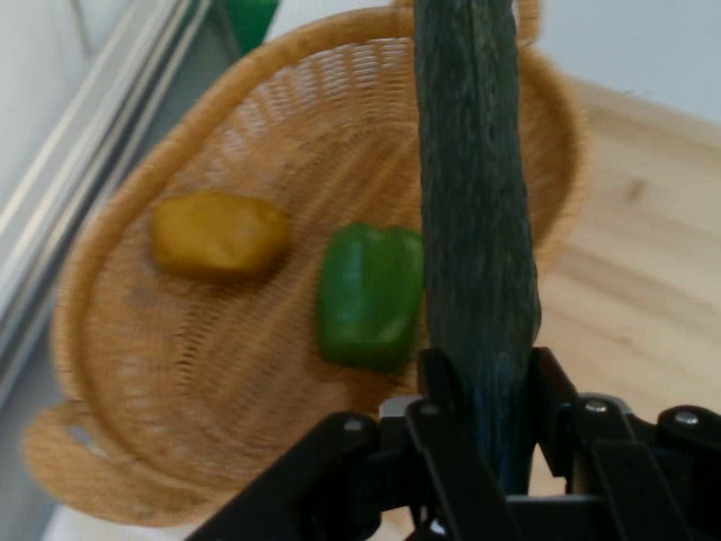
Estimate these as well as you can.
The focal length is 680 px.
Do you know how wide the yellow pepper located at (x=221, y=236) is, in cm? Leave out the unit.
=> 5.7
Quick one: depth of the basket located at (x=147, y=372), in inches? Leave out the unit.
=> 17.2
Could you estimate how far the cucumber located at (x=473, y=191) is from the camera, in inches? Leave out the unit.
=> 6.9
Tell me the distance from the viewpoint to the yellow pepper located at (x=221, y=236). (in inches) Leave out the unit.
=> 16.9
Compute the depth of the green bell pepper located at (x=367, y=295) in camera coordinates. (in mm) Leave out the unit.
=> 382
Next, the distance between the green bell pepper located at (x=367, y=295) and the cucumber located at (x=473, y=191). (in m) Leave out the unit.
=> 0.212
